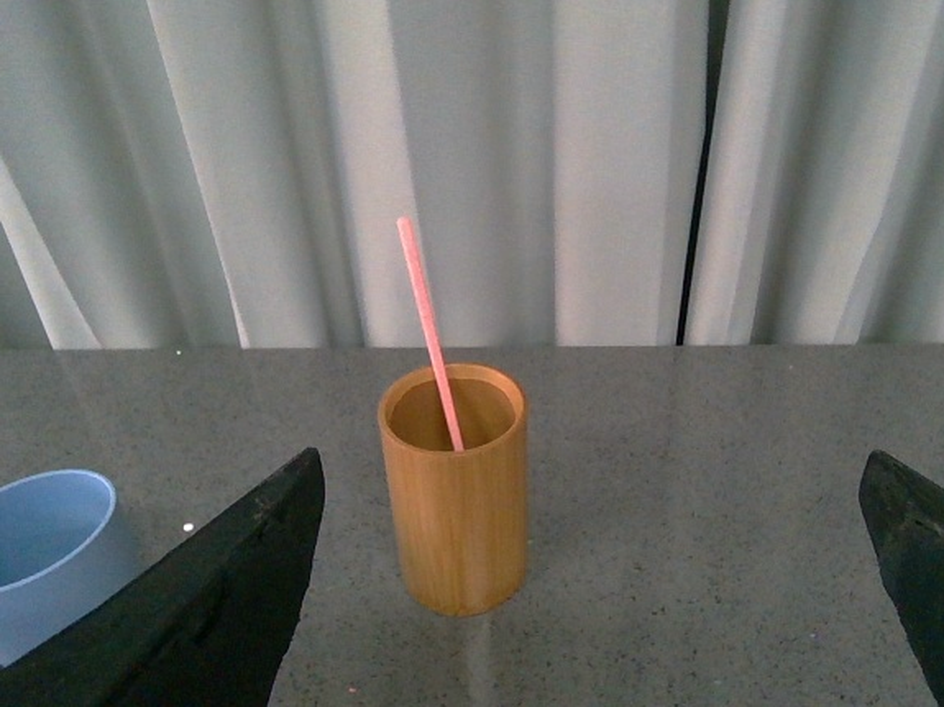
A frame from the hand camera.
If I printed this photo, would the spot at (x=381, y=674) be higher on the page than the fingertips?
no
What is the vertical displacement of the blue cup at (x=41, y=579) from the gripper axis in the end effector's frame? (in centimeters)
17.1 centimeters down
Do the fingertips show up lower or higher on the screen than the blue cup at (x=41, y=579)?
higher
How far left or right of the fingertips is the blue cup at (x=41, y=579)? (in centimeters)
22.1 centimeters to the left
